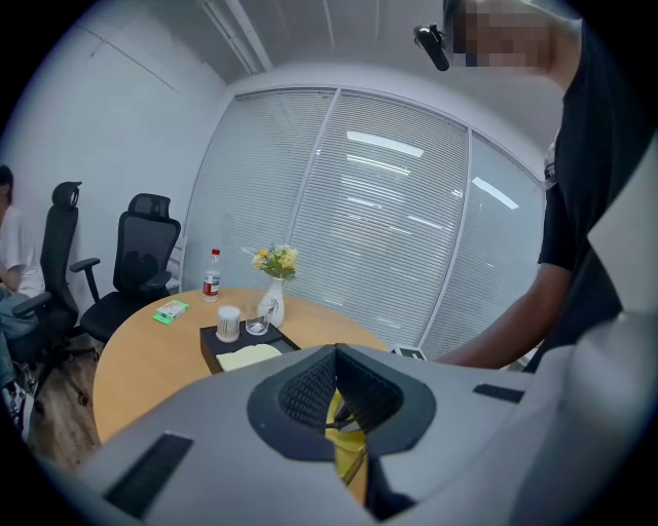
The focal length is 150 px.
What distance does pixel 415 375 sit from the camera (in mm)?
56

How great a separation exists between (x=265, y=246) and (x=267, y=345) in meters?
0.828

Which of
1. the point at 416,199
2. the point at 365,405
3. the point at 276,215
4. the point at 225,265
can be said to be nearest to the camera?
the point at 365,405

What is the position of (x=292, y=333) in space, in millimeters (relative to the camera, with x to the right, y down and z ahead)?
(-150, 269, 564)

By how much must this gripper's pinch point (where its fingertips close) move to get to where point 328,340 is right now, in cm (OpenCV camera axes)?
(-1.9, 25.5, 47.8)

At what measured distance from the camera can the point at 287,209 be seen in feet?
3.284

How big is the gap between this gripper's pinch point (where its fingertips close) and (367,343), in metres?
0.634

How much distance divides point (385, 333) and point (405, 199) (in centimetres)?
90.4

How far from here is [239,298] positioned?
2.239 feet

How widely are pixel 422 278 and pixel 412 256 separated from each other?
0.538 ft

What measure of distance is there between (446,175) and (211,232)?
1855 millimetres

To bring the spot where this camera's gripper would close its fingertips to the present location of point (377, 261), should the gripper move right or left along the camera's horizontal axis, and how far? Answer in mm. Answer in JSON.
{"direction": "right", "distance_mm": 287}

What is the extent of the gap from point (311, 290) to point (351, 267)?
1.006 ft

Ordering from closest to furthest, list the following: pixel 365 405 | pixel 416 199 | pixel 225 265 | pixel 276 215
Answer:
pixel 365 405, pixel 416 199, pixel 276 215, pixel 225 265

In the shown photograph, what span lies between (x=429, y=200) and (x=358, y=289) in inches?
29.64

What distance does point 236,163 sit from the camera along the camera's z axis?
3.337ft

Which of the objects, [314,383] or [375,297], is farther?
[375,297]

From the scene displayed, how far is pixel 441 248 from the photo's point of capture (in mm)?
894

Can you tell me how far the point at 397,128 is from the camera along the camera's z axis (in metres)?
0.854

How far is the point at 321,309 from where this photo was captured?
0.884 meters

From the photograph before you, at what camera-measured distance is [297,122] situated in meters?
0.935

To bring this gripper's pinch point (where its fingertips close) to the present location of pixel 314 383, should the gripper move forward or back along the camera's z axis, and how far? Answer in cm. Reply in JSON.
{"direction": "back", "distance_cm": 3.9}

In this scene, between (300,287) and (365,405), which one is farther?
(300,287)

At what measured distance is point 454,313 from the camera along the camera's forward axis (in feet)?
2.986

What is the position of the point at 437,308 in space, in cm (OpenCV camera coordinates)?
(72.6, 30.4, 91.8)

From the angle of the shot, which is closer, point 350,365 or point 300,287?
point 350,365

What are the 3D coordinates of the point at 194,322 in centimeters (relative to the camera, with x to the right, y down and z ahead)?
(-45.8, 19.5, 40.4)
